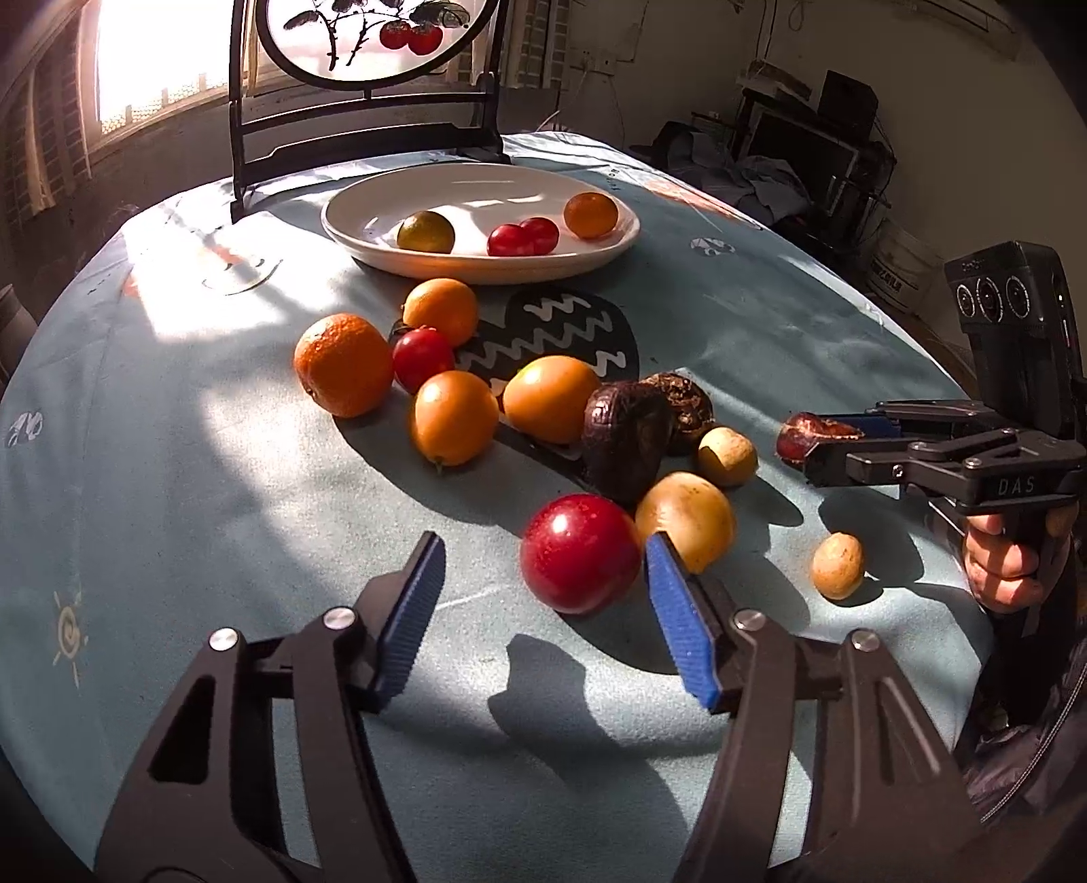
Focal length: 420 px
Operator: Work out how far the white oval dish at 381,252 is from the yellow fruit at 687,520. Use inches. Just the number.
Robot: 8.4
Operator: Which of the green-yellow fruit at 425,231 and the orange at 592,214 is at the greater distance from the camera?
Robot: orange
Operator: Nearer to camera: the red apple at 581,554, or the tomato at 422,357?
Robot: red apple
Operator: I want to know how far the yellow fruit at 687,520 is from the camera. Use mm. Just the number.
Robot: 128
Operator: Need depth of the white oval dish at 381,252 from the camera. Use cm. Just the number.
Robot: 21.5
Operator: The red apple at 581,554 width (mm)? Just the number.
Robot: 38
